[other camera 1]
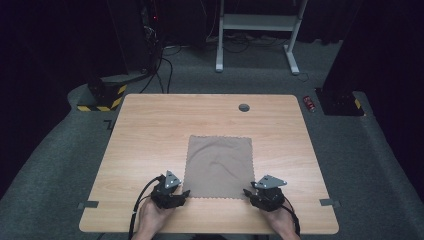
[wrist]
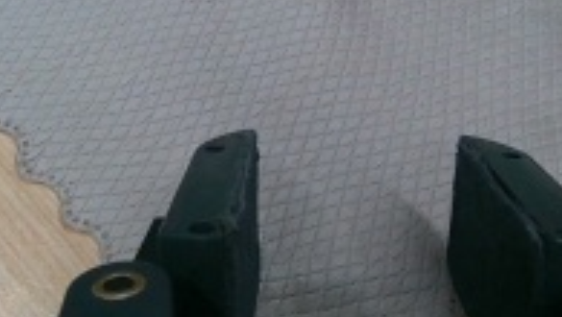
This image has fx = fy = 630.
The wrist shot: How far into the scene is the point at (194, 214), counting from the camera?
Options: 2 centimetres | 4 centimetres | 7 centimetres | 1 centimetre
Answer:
7 centimetres
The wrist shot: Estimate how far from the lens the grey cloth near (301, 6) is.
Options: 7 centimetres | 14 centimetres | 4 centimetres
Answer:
14 centimetres
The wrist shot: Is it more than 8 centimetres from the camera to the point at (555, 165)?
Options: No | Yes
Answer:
Yes
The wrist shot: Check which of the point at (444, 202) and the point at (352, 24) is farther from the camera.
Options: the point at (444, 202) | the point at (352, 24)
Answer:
the point at (352, 24)
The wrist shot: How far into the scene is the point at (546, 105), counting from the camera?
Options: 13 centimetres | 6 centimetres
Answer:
13 centimetres
